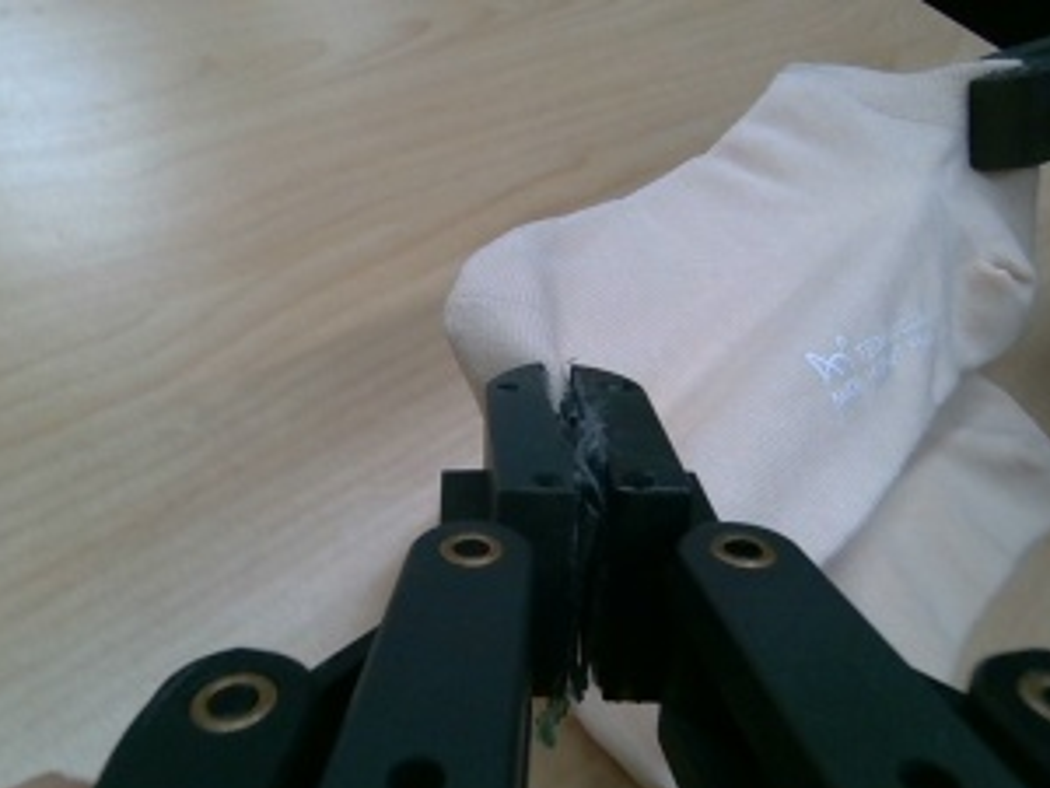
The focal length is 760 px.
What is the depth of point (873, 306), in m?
0.161
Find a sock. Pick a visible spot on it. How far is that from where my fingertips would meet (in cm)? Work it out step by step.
Where the fingertips would meet: pixel (548, 471), depth ≈ 11.4 cm
Sock: pixel (799, 281), depth ≈ 15.9 cm
Ahead = object depth - fingertip depth = 15.9 - 11.4 = 4.5 cm
Right of the fingertips ≈ 5.7 cm
Down from the fingertips ≈ -3.7 cm
Distance = sqrt(ahead^2 + right^2 + down^2) = sqrt(4.5^2 + 5.7^2 + (-3.7)^2) = 8.2 cm
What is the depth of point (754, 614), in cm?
6.5
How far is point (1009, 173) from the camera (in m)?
0.189
